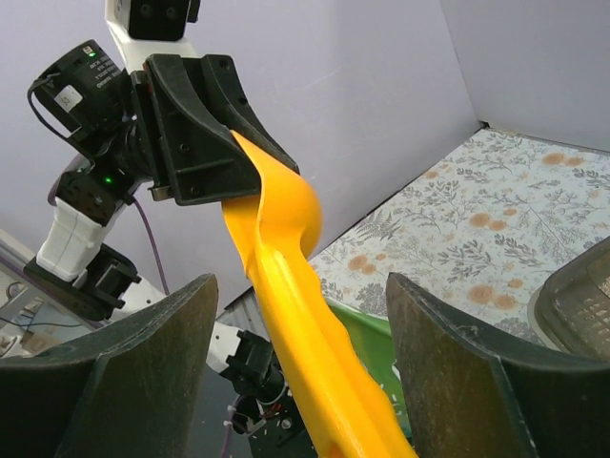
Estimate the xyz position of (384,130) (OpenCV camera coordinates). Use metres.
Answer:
(0.198, -0.257, 0.935)

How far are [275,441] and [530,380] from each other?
25.92 inches

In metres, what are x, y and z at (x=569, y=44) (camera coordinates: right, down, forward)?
(0.466, -0.333, 0.654)

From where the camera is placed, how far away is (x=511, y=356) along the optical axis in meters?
0.070

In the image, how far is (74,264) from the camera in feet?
1.494

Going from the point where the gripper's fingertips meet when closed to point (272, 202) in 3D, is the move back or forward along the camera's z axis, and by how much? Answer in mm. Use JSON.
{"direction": "forward", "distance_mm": 27}

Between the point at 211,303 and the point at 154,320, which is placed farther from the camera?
the point at 211,303

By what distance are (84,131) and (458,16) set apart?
2.745 ft

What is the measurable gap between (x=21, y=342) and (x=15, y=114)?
60.3cm

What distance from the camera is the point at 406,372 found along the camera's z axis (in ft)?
0.393

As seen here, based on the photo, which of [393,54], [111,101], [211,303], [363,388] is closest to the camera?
[363,388]

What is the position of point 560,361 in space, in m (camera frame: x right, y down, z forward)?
(0.046, 0.023, 0.066)

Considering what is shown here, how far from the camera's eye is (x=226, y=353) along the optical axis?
597 mm

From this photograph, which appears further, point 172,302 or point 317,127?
point 317,127

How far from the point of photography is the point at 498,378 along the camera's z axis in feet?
0.207

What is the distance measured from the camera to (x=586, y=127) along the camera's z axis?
0.727 meters

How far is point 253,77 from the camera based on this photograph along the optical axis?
0.780 metres

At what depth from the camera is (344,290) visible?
2.612ft

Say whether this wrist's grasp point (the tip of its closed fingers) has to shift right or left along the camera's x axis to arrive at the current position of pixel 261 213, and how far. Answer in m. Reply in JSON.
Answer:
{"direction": "left", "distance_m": 0.019}

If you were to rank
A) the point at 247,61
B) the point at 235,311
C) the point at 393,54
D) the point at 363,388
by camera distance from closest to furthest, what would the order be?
the point at 363,388 < the point at 247,61 < the point at 393,54 < the point at 235,311

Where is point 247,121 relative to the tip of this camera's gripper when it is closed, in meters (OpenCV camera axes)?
(-0.038, -0.094, 0.102)

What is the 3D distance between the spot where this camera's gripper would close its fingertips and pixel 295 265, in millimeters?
12

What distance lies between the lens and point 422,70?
2.949 feet

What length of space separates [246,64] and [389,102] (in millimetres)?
356

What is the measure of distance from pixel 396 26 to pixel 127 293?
0.776m

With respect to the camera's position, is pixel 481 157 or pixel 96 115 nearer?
pixel 96 115

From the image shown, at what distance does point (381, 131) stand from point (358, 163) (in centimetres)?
9.7
